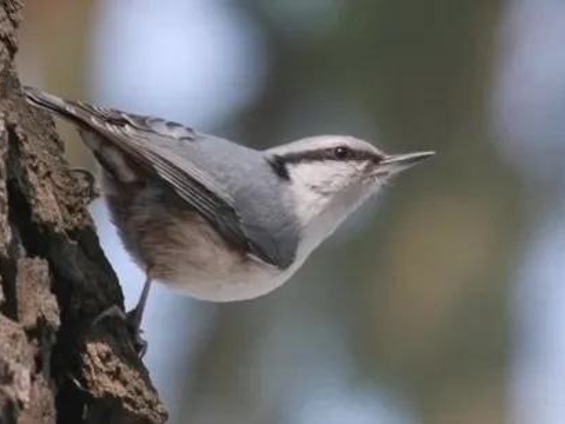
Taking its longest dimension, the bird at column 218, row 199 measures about 0.128 metres.
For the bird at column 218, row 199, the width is 0.051 metres.
